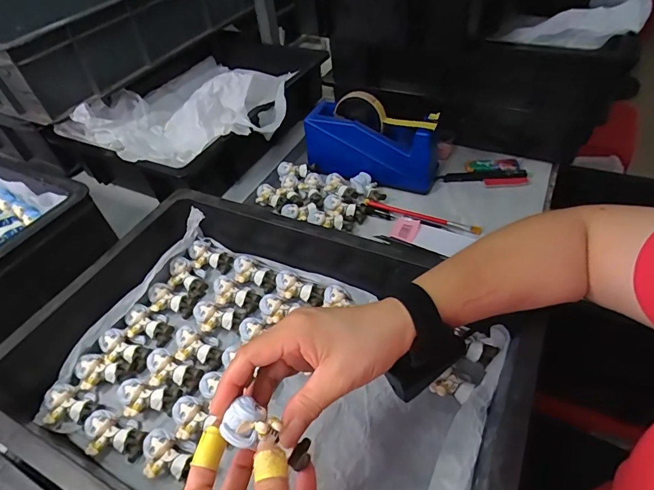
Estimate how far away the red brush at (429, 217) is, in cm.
55.6
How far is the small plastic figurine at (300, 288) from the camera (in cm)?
47.5
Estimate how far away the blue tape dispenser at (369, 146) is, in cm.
59.7
